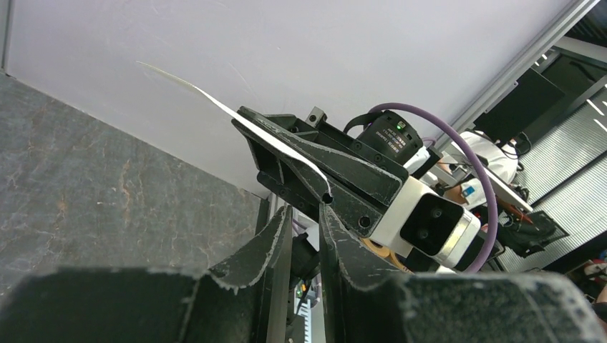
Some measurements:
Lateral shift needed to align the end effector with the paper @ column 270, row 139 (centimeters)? It's 2.0 cm left.
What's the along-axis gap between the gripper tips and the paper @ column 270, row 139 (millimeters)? Around 51 mm to go.
